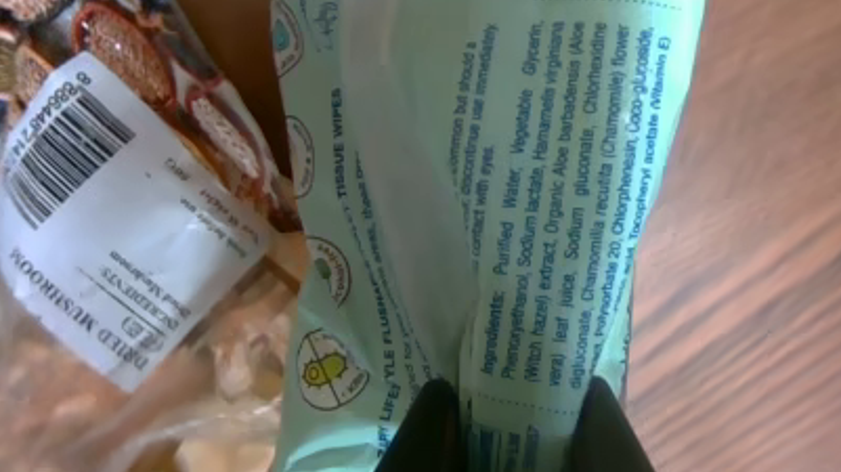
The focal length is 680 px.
Query: Which half of the photo would you search to find the barcode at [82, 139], right or left?
Result: left
Query: If this photo were mirrored side-to-side, on which side of centre would the barcode be: right or left?
Result: right
